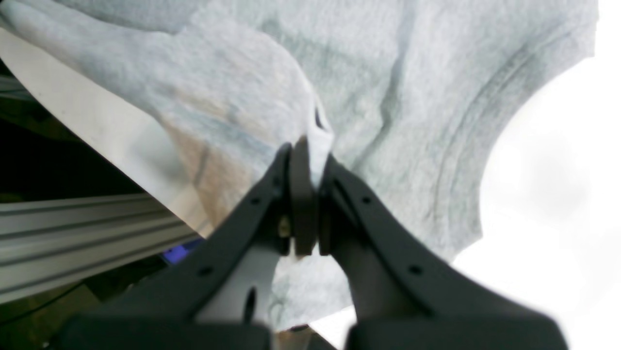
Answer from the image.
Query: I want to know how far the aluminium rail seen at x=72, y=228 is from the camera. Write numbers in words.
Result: ten inches
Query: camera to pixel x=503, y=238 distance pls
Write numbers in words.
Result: seven inches
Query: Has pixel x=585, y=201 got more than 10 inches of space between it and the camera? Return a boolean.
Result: false
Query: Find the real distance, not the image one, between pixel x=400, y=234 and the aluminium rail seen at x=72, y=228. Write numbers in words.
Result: twelve inches
